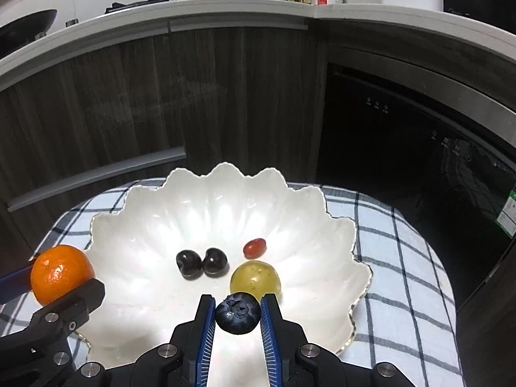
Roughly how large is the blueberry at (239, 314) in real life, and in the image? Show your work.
Real size ≈ 1.9 cm
Endpoints: (225, 299), (252, 329)
Size in the image = √((252 - 225)² + (329 - 299)²) = 40 px
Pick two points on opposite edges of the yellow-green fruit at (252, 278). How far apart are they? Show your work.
Real size ≈ 4.5 cm
Endpoints: (233, 273), (280, 286)
Size in the image = √((280 - 233)² + (286 - 273)²) = 49 px
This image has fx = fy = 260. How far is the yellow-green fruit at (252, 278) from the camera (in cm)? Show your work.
Depth = focal length × real size / size in the image = 260 × 4.5 / 49 = 23.9 cm
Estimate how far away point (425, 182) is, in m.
0.408
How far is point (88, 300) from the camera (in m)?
0.126
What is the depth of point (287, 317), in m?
0.237
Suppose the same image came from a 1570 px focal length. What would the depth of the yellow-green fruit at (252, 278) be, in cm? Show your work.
Depth = focal length × real size / size in the image = 1570 × 4.5 / 49 = 144.2 cm
